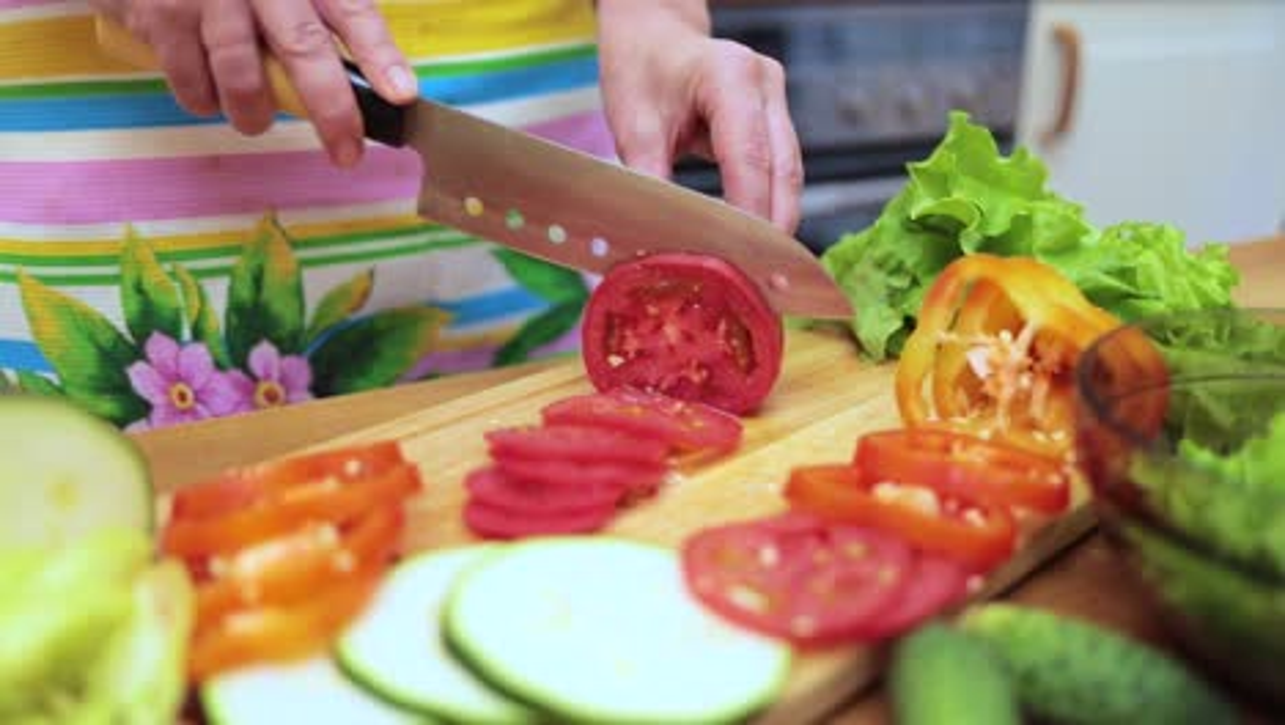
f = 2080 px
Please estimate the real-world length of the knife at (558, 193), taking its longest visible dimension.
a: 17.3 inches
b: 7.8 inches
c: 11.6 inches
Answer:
c
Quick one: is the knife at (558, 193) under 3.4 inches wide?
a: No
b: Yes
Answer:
b
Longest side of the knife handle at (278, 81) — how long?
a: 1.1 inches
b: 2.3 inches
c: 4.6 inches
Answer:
c
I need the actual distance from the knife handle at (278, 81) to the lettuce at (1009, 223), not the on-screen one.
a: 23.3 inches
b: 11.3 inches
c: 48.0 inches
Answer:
b
